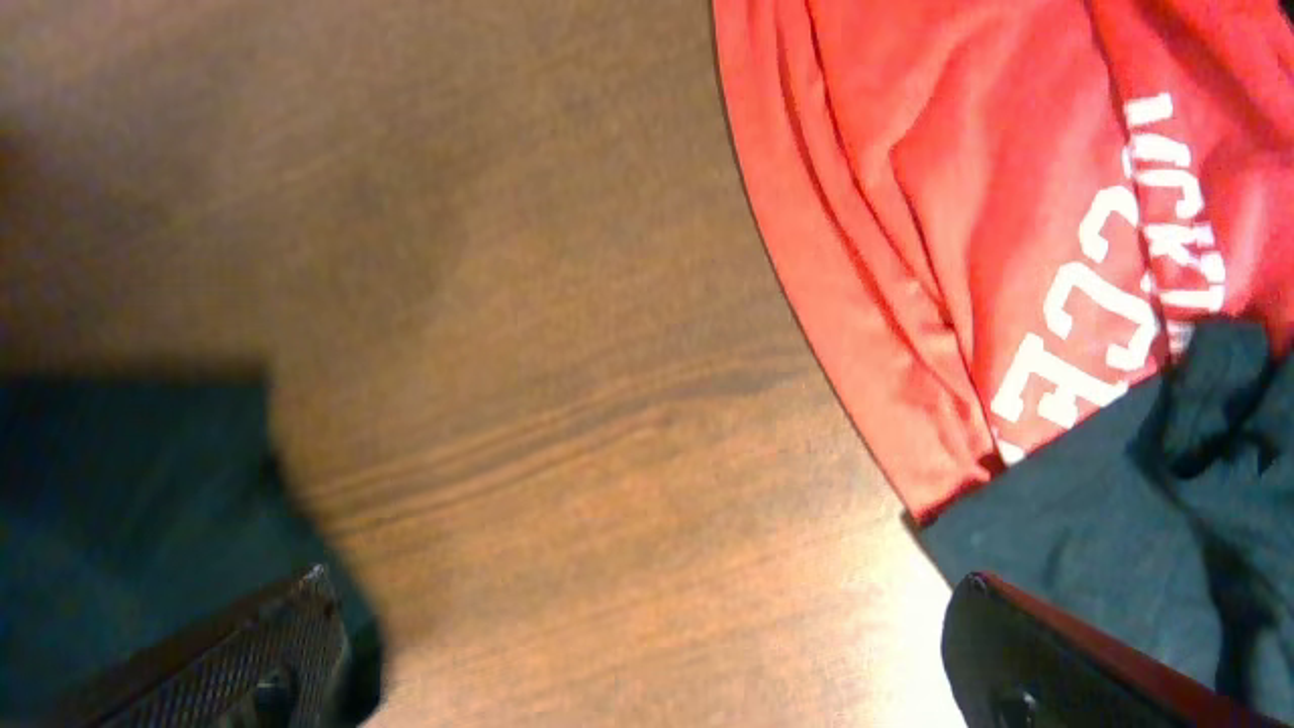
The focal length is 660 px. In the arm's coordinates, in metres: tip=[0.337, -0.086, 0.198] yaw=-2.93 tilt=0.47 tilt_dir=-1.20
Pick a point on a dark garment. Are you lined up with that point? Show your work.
Dark garment: pixel (1135, 524)
Spot straight below the gripper: (679, 454)
Offset right in the picture ≈ 0.194 m
Offset up in the picture ≈ -0.025 m
Picture right, in the arm's axes = (cos(yaw), sin(yaw)) = (cos(-2.93), sin(-2.93)) = (-0.978, -0.210)
Picture up, in the arm's axes = (-sin(yaw), cos(yaw)) = (0.210, -0.978)
Move = offset right × picture right + offset up × picture up = 0.194 × (-0.978, -0.210) + (-0.025) × (0.210, -0.978) = (-0.195, -0.016) m
New position = tip + move = (0.337, -0.086) + (-0.195, -0.016) = (0.142, -0.102) m
Length of the move = √((-0.195)² + (-0.016)²) = 0.196 m
Lined up (within 0.02 m)? 0.196 ≥ 0.02, so no
